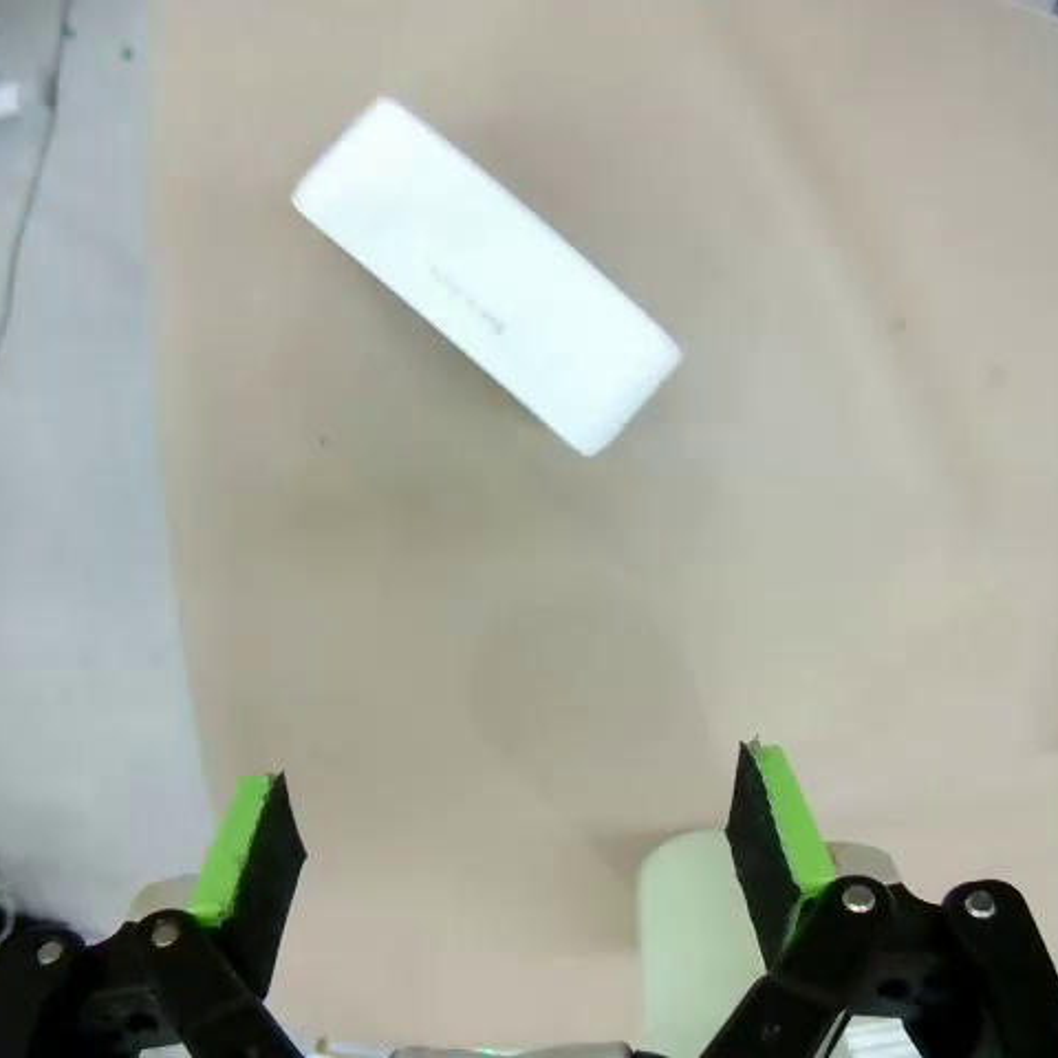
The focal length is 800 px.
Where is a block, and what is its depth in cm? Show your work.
Pixel: (486, 278)
Endpoints: (438, 331), (536, 217)
Span in pixels = √((536 - 438)² + (331 - 217)²) = 150 px
Real span ≈ 4.8 cm
Distance from the camera = focal length × real span / span in pixels = 800 × 4.8 / 150 = 25.6 cm
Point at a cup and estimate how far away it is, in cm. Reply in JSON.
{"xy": [713, 884], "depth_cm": 32.6}
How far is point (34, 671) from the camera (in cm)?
148.4
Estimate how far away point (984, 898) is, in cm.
8.5
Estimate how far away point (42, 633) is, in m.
1.454
